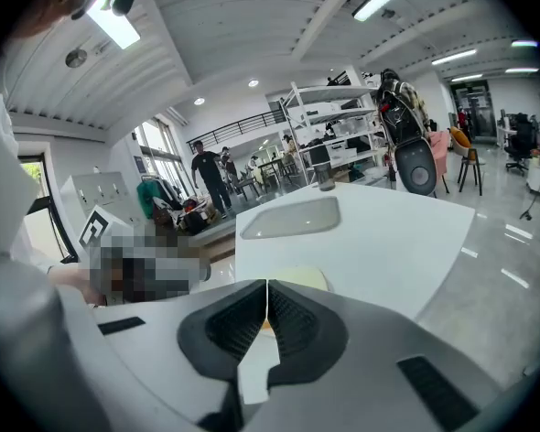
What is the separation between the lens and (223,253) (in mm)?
1890

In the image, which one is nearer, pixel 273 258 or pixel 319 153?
pixel 273 258

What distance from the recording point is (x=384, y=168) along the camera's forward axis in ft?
7.84

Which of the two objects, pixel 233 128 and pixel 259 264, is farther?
pixel 233 128

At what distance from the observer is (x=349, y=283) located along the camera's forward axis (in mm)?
202

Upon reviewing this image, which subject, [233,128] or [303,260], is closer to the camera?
[303,260]

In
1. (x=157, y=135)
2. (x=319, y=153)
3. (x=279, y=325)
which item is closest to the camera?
(x=279, y=325)

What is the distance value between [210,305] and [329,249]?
11.20 inches

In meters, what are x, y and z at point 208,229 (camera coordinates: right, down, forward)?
(-1.167, 0.254, 2.490)

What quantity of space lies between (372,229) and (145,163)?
457.8 centimetres

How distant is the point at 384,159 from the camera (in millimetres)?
2488

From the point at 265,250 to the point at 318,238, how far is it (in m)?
0.15

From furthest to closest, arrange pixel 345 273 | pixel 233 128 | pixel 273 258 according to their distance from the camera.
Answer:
pixel 233 128
pixel 273 258
pixel 345 273

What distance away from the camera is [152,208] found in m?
2.29

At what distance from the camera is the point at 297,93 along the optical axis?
60.36 inches

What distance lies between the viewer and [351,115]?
204.0 centimetres

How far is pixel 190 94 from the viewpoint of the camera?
166.9cm

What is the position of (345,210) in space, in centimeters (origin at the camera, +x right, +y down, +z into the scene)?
(24.2, -1.5, 41.1)

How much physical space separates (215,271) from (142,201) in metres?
2.11

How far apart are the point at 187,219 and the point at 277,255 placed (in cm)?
249.8

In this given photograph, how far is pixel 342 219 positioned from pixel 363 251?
147 millimetres

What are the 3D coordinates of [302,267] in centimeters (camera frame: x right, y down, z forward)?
(5.9, 9.4, 24.0)

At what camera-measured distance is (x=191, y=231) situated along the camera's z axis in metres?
2.40
